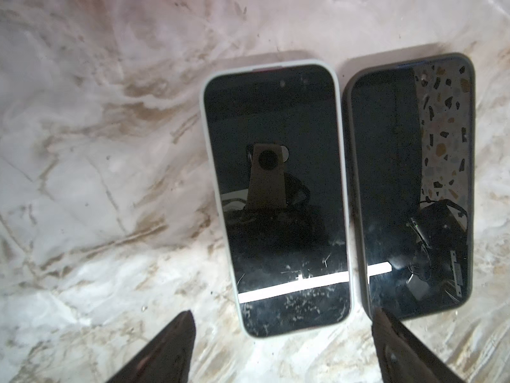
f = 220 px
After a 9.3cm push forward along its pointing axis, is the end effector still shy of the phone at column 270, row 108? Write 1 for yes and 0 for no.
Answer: 0
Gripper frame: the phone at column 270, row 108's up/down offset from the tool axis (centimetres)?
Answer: 7.8cm up
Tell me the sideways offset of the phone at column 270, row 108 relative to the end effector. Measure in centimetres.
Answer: 0.6cm to the left
